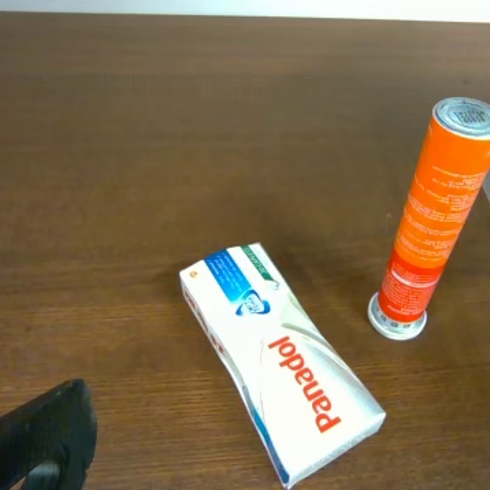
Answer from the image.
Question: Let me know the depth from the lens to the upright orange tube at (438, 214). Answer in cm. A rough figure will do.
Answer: 19

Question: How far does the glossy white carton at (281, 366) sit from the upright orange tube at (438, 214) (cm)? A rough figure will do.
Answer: 10

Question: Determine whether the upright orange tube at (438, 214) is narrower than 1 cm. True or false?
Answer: false

